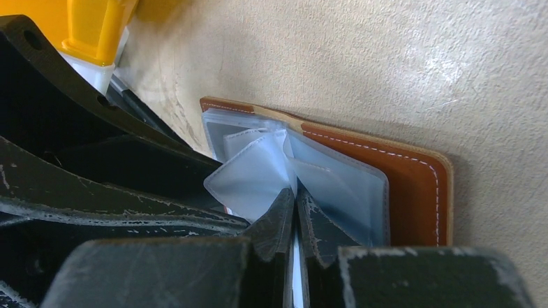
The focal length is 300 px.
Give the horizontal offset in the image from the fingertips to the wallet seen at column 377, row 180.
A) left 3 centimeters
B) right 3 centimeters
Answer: B
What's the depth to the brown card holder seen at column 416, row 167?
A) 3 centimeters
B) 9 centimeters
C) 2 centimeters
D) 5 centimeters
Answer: B
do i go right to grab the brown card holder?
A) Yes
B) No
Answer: A
